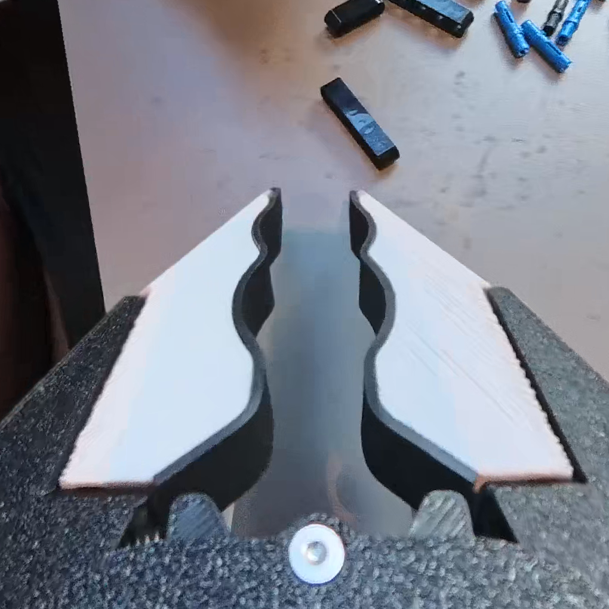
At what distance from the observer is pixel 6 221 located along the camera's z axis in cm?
23.7

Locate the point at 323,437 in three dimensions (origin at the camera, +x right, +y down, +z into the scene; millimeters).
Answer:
(6, 39, 151)

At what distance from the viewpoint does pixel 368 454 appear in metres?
0.083

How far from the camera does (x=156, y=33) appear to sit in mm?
184

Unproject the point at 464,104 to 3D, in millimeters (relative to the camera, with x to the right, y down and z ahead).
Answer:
(60, -75, 168)

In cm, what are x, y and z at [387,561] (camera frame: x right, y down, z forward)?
(0.9, 2.7, 5.4)

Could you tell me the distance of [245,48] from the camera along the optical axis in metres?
0.180

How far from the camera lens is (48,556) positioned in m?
0.060

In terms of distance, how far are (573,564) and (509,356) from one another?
0.032 m

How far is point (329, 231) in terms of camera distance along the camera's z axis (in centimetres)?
16.3

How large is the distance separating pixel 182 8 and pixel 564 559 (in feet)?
0.700

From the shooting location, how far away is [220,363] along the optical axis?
0.082 meters

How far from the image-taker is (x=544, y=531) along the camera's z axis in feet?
0.198

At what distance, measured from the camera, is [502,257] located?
15.7cm
